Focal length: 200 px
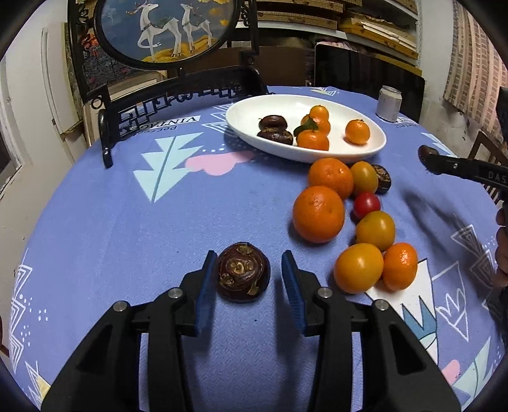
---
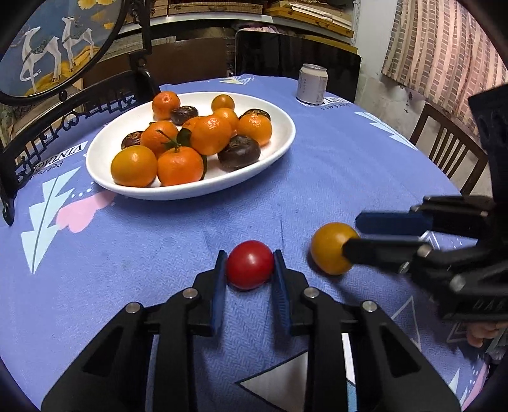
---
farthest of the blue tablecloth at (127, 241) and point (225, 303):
the blue tablecloth at (127, 241)
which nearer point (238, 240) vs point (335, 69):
point (238, 240)
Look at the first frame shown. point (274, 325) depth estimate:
113 mm
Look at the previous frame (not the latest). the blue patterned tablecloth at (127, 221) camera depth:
176 mm
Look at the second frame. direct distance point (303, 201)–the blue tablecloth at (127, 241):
160 mm
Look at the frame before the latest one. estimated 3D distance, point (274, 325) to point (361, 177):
156 mm
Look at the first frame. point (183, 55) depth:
284 mm
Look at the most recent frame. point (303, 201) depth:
178 mm
